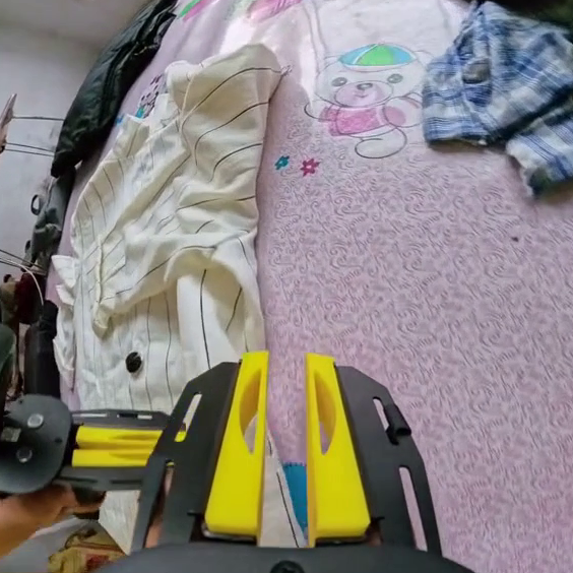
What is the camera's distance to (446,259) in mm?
134

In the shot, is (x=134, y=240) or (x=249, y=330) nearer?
(x=249, y=330)

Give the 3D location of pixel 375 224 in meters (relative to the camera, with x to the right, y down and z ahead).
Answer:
(0.050, -0.037, 0.158)

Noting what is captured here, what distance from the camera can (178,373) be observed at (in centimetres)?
21.9

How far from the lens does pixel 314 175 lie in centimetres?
18.4

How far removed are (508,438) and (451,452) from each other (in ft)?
0.10

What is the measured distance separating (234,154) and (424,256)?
13.3 cm

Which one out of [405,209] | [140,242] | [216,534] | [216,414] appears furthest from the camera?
[140,242]

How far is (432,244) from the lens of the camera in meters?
0.14

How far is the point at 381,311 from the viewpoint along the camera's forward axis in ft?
0.48

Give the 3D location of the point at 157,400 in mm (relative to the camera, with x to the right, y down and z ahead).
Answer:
(-117, 98, 225)

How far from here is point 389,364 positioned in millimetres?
139

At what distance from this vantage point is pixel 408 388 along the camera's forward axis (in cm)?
13.1

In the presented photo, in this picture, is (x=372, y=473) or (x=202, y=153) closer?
(x=372, y=473)

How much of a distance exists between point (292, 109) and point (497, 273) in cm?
18.6

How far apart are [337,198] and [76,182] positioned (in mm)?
787

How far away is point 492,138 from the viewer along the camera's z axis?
0.12 m

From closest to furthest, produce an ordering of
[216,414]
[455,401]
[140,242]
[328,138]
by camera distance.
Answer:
[216,414], [455,401], [328,138], [140,242]

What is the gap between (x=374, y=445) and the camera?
0.07 metres

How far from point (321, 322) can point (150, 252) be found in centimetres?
15.5

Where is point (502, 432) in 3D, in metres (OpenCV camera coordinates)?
(0.105, 0.063, 0.100)

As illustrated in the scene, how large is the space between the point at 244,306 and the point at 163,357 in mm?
112
